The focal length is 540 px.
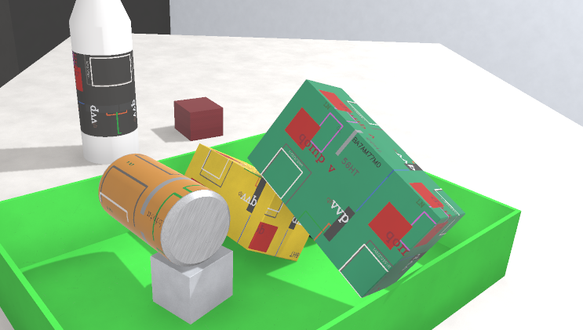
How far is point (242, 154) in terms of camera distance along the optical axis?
25.81 inches

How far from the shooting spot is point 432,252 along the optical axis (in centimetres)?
57.7

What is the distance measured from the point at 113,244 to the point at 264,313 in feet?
0.61

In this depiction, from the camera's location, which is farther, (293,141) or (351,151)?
(293,141)

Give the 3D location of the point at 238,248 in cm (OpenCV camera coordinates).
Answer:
(-5.5, 8.7, 56.4)

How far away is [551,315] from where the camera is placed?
19.56 inches

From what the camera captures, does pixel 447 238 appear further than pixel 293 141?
Yes

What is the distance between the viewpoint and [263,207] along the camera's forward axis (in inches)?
19.49

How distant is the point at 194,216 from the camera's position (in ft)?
1.41

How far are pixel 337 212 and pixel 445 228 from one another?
0.09 m

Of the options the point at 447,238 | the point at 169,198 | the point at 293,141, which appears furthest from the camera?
the point at 447,238

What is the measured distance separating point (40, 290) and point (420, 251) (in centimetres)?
33.4

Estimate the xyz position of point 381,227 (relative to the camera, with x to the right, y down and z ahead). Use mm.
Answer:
(70, 49, 421)

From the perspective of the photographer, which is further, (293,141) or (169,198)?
(293,141)

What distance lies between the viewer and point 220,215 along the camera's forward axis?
449 millimetres

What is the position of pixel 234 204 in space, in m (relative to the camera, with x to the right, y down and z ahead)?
(-0.055, 0.037, 0.519)

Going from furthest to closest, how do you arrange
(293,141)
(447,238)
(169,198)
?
1. (447,238)
2. (293,141)
3. (169,198)

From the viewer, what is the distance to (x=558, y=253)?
0.59m

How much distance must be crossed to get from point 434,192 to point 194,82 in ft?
2.60

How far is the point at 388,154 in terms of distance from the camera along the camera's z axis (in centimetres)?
44.1

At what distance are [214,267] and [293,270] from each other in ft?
0.33

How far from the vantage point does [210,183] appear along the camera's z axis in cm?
54.7

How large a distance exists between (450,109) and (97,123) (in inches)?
26.14
